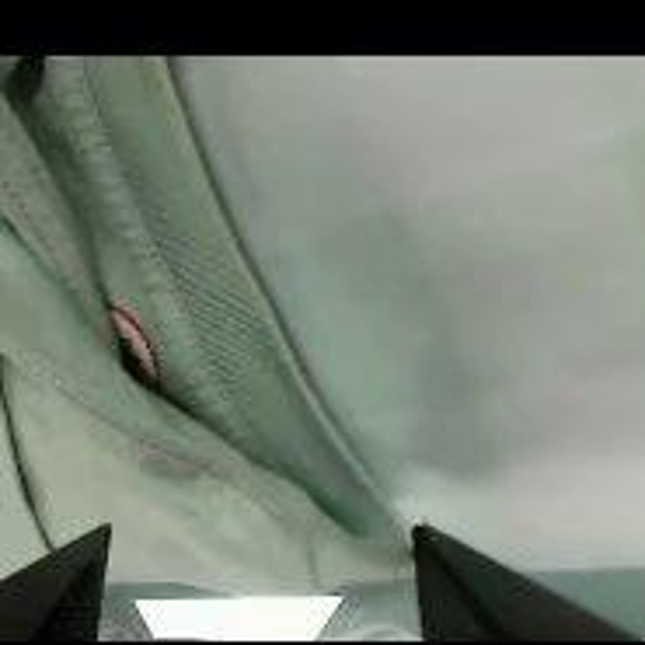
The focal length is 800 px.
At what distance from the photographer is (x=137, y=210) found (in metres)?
0.18

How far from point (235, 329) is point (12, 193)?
0.06m

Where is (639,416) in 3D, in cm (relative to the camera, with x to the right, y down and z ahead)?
(5.7, 1.7, 14.9)

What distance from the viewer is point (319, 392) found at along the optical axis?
0.590 ft

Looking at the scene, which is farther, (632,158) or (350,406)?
(350,406)

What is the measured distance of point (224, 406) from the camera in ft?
0.61

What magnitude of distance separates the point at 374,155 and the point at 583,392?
0.193 feet

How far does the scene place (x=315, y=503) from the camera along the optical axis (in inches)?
7.51

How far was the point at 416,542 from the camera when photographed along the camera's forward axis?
0.19 metres

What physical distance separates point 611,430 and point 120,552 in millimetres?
144

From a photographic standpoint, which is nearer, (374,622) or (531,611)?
(531,611)

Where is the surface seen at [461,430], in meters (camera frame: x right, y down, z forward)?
(0.028, 0.022, 0.165)

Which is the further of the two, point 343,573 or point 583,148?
point 343,573

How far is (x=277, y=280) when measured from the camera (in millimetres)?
174

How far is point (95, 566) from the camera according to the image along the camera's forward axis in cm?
17.2

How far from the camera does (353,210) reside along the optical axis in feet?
0.52

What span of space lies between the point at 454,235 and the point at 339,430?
53mm

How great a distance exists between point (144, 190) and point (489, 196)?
0.07 metres

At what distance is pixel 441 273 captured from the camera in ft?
0.51

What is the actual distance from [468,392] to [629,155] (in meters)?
0.05

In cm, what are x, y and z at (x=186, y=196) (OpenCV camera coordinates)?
(-2.9, -2.7, 17.4)
